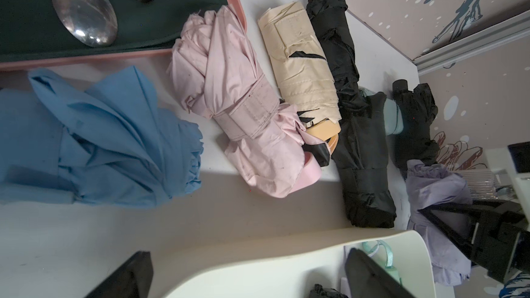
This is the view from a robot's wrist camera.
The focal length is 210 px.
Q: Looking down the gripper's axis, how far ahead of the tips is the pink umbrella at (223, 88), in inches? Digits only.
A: 4.2
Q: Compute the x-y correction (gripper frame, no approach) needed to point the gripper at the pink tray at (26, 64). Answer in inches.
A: left by 5.9 and up by 2.7
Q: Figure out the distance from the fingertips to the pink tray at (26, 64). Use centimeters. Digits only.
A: 18.5
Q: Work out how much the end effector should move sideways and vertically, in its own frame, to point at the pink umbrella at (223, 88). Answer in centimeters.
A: left by 2.1 and up by 4.9
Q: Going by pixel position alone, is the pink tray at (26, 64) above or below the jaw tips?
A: above
